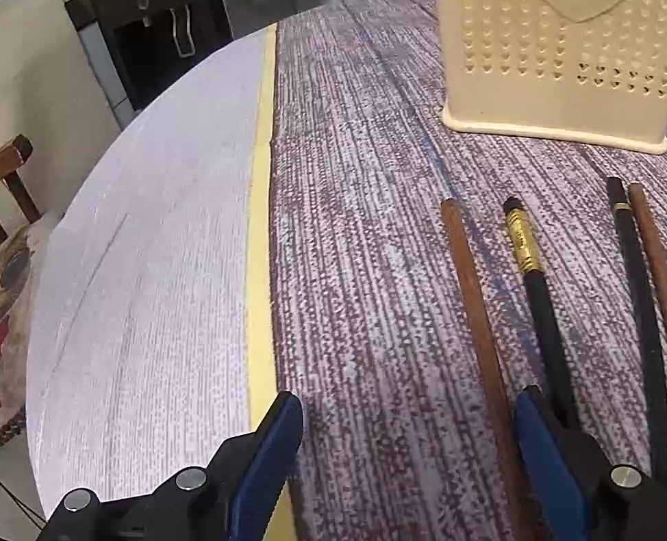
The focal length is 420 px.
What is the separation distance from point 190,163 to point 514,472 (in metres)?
0.244

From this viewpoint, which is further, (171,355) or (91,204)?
(91,204)

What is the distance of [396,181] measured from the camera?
0.634ft

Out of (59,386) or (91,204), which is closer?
(59,386)

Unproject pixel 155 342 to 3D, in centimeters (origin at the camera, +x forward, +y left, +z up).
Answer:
(16.4, 7.6, -2.9)

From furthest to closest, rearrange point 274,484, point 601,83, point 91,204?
point 91,204 → point 601,83 → point 274,484

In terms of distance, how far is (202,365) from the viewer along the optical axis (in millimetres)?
152

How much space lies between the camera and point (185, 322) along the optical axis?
16.8 cm

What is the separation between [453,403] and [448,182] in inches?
4.21

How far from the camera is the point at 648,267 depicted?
131 mm

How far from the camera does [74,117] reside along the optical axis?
2.312 feet

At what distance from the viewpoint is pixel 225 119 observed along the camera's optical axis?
284 millimetres

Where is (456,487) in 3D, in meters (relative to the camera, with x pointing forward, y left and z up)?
(0.103, -0.033, -0.061)

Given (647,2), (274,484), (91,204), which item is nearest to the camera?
(274,484)

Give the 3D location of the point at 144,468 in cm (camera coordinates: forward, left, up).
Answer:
(12.9, 7.1, -6.9)

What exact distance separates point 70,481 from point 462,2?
0.866 ft

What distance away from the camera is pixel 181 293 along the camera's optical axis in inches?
7.03

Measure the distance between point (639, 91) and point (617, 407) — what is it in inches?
6.17

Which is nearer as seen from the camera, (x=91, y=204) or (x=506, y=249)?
(x=506, y=249)

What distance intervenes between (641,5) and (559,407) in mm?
176

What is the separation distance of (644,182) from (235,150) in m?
0.230

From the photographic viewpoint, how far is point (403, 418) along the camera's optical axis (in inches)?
4.78

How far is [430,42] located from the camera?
0.307 metres
